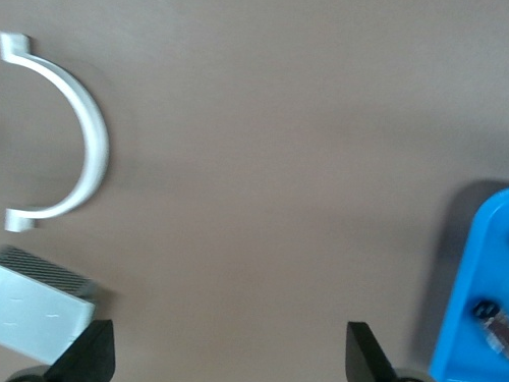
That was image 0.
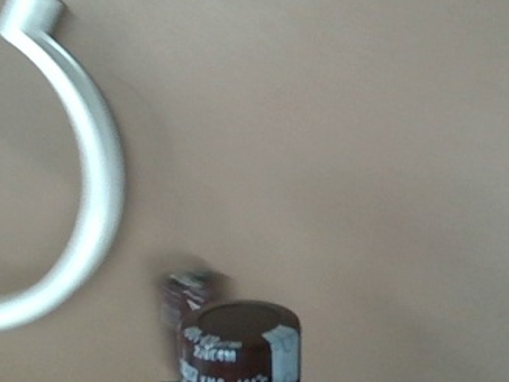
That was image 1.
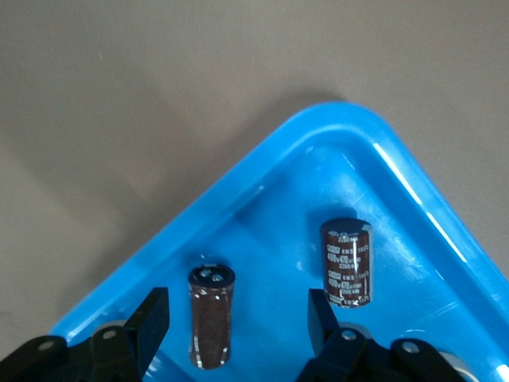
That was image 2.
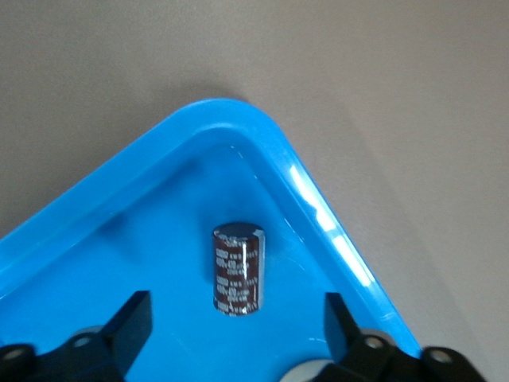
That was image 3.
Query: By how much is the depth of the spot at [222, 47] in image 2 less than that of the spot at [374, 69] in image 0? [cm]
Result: 18.4 cm
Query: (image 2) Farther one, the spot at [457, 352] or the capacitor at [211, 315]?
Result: the spot at [457, 352]
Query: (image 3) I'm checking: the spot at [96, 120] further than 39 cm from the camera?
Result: no
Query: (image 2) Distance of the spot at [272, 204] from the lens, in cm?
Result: about 19.0 cm
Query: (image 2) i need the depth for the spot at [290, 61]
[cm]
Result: about 17.3 cm
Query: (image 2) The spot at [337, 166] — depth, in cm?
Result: about 18.3 cm
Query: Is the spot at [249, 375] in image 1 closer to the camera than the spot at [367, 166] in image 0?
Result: yes
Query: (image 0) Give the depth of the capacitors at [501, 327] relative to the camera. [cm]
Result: about 38.6 cm
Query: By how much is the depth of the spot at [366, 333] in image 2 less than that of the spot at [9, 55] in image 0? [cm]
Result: 16.7 cm
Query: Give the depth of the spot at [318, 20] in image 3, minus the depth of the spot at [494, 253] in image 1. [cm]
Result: -13.1 cm
